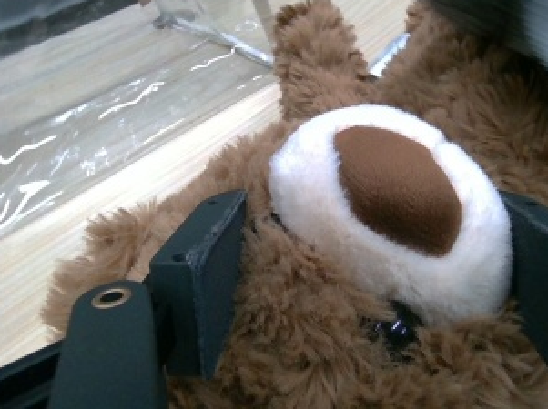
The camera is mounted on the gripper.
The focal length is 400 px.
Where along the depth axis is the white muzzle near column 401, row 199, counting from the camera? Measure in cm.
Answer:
About 8.6 cm.
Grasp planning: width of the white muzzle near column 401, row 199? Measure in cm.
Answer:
About 4.1 cm.
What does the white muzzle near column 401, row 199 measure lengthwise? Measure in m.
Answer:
About 0.064 m.
